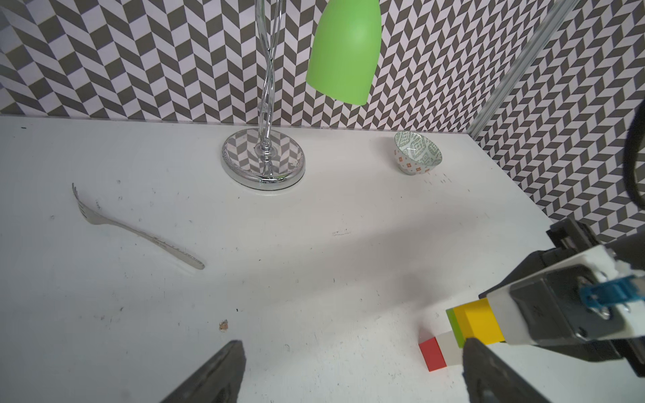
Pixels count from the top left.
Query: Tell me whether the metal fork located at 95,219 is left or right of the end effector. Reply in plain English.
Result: Relative to the end effector, the metal fork located at 95,219 falls on the left.
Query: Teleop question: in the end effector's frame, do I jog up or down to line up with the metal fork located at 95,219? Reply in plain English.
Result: In the tool frame, the vertical direction toward the metal fork located at 95,219 is down.
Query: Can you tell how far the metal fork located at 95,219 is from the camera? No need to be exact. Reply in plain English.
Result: Along the camera's viewing axis, the metal fork located at 95,219 is 28 centimetres out.
